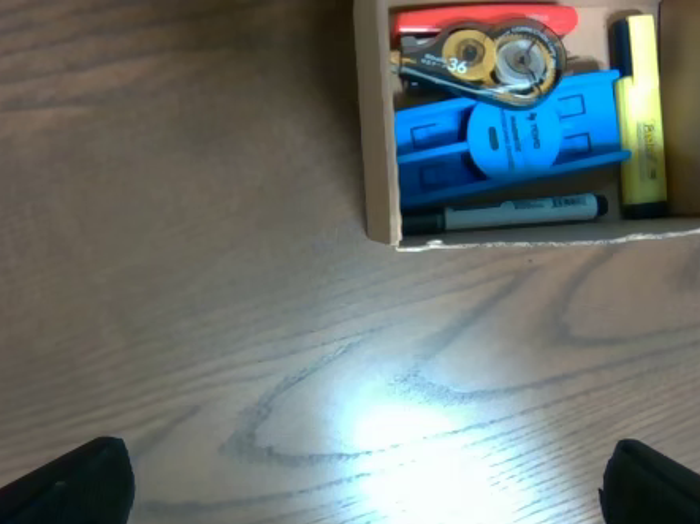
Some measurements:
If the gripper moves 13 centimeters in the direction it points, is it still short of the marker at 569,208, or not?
Yes
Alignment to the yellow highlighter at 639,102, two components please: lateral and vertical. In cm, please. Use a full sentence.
Depth aside, aligning with the yellow highlighter at 639,102 needs a move of 16.1 centimeters to the right and 3.7 centimeters up.
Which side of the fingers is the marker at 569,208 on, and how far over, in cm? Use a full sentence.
I need to move sideways to line up with the marker at 569,208, and the move is 12.1 centimeters to the right.
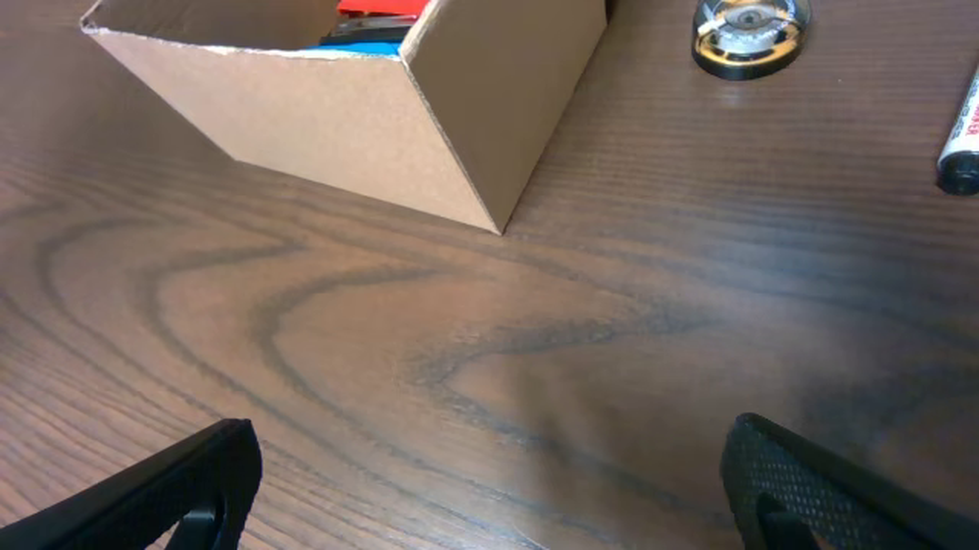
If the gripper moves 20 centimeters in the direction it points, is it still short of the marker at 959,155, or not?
No
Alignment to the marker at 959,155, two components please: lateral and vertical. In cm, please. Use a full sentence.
Depth aside, aligning with the marker at 959,155 needs a move of 15.8 centimeters to the right and 3.9 centimeters up.
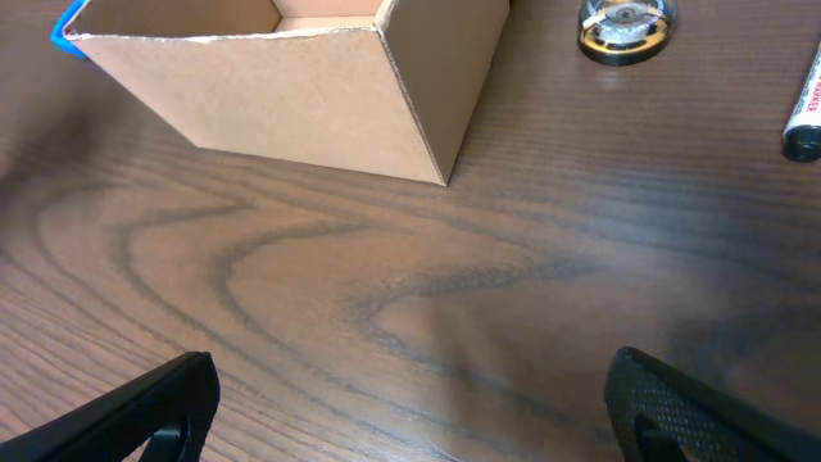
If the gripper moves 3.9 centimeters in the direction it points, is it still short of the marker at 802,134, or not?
Yes
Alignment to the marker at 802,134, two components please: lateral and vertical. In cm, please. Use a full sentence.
Depth aside, aligning with the marker at 802,134 needs a move of 15.8 centimeters to the right and 3.7 centimeters up.
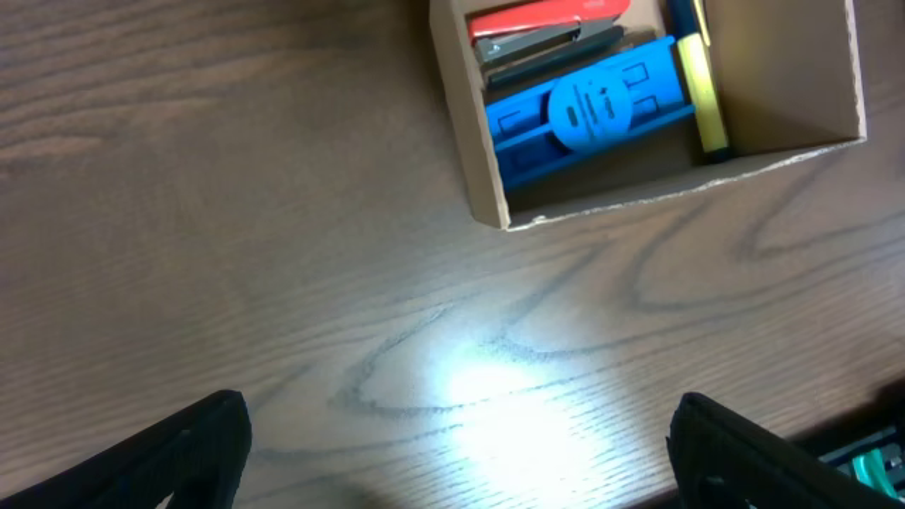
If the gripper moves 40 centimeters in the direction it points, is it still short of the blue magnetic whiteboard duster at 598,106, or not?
No
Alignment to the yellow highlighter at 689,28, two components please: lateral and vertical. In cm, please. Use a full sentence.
Depth aside, aligning with the yellow highlighter at 689,28 needs a move of 15.0 centimeters to the right and 7.4 centimeters up.
